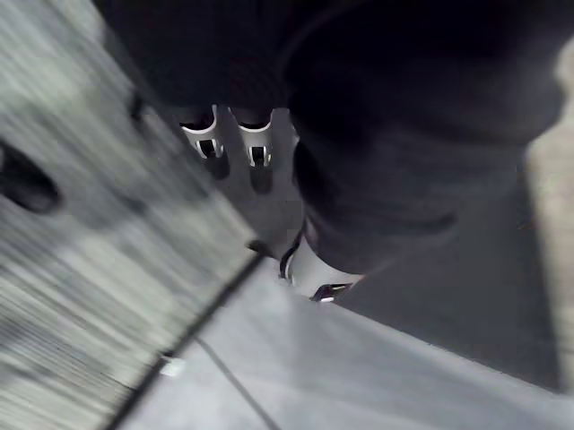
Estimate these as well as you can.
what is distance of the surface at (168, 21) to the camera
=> 2.4 inches
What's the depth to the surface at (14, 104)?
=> 17.9 inches
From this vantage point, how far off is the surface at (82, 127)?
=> 20.5 inches
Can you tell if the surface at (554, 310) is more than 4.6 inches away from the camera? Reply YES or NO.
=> YES
